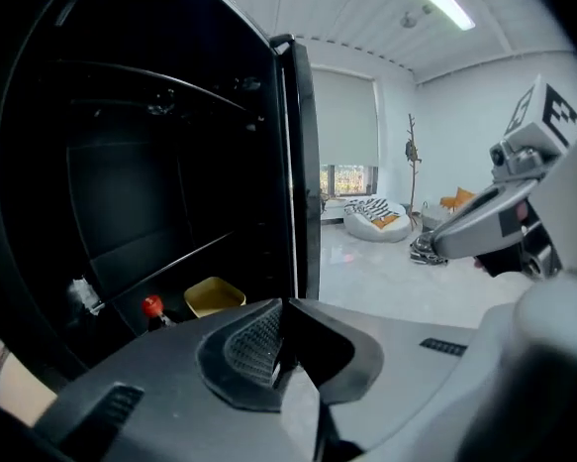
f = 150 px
the yellow container at pixel (214, 294) depth - 36.3 cm
farther from lens, the point at (406, 124) or the point at (218, 292) - the point at (406, 124)
far object the point at (343, 168) vs the point at (266, 86) - the point at (343, 168)
the point at (329, 145) distance to camera - 202.6 cm
depth to the point at (291, 192) - 26.9 cm
the point at (425, 239) camera depth - 117.3 cm
